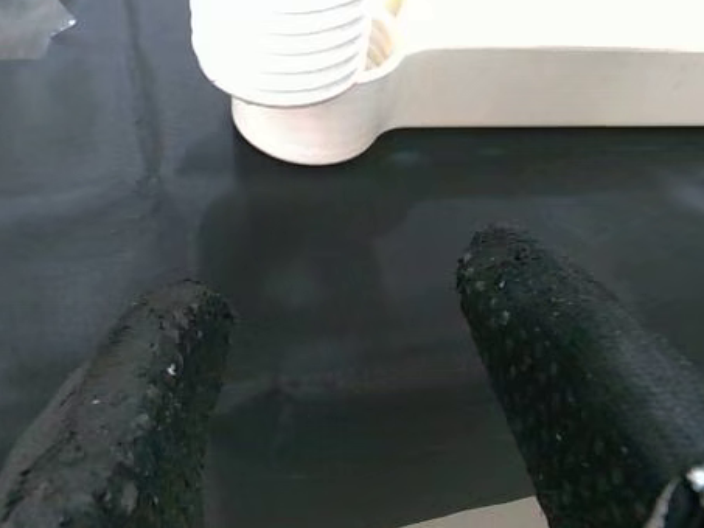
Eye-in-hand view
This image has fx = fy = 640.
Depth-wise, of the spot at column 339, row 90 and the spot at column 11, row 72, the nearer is the spot at column 339, row 90.
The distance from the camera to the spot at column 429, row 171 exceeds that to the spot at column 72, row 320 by six centimetres.
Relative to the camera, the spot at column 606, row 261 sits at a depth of twenty-three centimetres.
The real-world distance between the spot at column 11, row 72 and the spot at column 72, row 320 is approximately twelve centimetres.
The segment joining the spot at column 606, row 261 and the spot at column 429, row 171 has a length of seven centimetres.
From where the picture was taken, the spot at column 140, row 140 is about twenty-two centimetres away.
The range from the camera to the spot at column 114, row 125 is twenty-three centimetres.
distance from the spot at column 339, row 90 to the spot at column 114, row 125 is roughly nine centimetres
